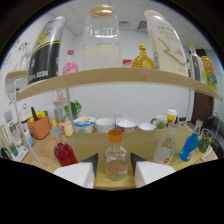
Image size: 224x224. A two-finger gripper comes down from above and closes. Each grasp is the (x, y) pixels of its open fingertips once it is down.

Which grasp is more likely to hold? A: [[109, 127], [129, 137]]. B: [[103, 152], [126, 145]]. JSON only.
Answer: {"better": "B", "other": "misses"}

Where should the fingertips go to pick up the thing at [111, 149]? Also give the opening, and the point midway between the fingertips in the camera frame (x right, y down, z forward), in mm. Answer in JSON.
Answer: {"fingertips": [[101, 153], [132, 151]], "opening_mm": 44, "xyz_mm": [7, 55, 111]}

